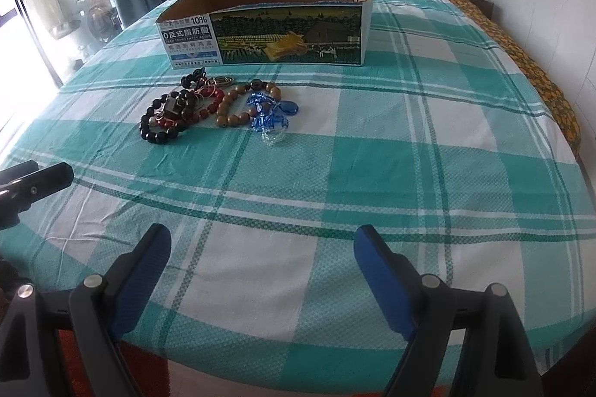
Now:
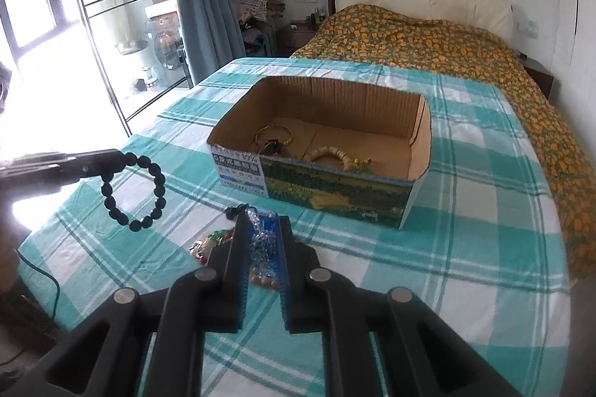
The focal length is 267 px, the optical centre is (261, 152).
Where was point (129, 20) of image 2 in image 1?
[59, 3]
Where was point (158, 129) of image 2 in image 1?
[104, 57]
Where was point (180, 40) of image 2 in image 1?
[112, 9]
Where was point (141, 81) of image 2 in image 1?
[79, 61]
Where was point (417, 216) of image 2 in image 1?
[375, 56]
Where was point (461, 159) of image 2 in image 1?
[405, 24]
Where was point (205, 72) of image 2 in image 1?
hidden
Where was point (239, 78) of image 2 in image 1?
hidden
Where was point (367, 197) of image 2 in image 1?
[321, 29]
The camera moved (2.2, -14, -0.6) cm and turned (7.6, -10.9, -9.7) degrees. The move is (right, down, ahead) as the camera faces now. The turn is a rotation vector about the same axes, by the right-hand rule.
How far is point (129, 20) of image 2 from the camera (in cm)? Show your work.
Same point in image 1: (59, 3)
Lens distortion: too large to triangulate
Depth by eye ≈ 269.6 cm
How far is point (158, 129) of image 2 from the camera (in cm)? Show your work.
Same point in image 1: (104, 57)
Lens distortion: too large to triangulate
Depth by eye ≈ 58.4 cm
